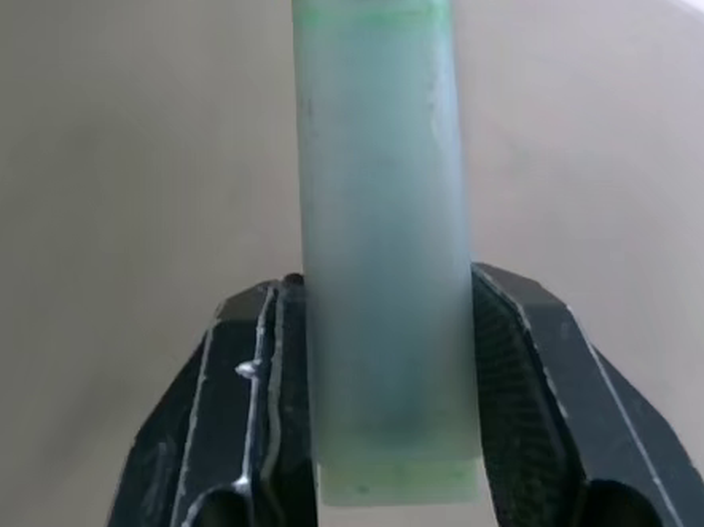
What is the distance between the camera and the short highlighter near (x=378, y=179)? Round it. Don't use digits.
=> Three inches
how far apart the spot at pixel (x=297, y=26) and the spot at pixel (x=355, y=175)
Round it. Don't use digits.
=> One inch
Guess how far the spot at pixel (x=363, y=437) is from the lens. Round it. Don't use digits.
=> Three inches
